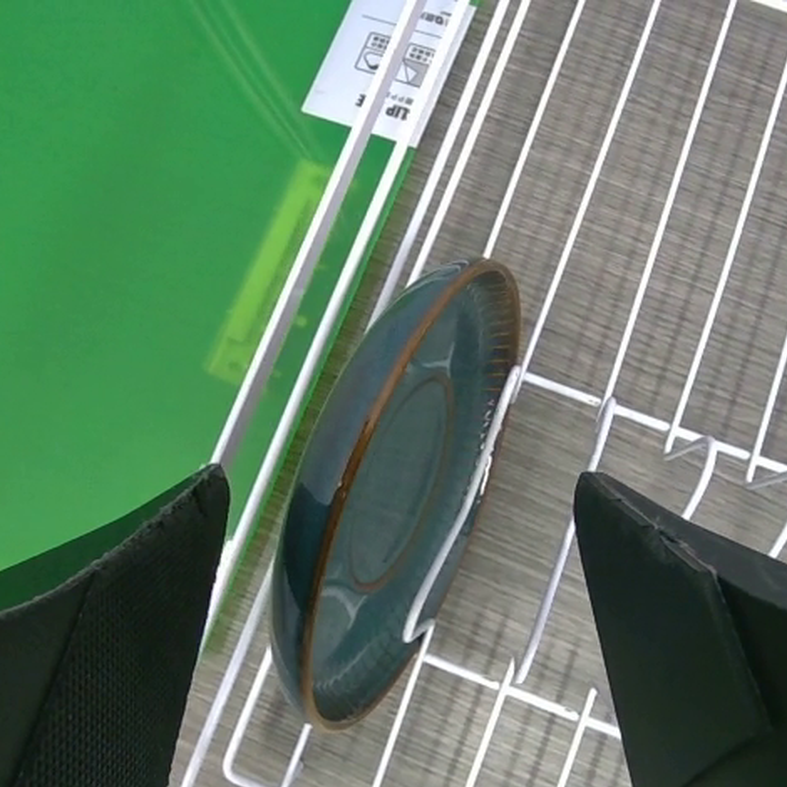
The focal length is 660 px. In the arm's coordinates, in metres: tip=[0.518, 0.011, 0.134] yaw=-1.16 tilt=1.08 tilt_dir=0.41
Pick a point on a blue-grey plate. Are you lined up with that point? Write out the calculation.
Blue-grey plate: pixel (396, 444)
Going straight down, the gripper lands at: (407, 500)
Offset right in the image ≈ -0.003 m
Offset up in the image ≈ 0.016 m
Image right, in the arm's axes = (cos(yaw), sin(yaw)) = (cos(-1.16), sin(-1.16)) = (0.399, -0.917)
Image up, in the arm's axes = (-sin(yaw), cos(yaw)) = (0.917, 0.399)
Move = offset right × image right + offset up × image up = -0.003 × (0.399, -0.917) + 0.016 × (0.917, 0.399) = (0.013, 0.009) m
Target = tip + move = (0.518, 0.011) + (0.013, 0.009) = (0.531, 0.020) m
Distance to move = √(0.013² + 0.009²) = 0.016 m
Lined up (within 0.02 m)? 0.016 < 0.02, so yes
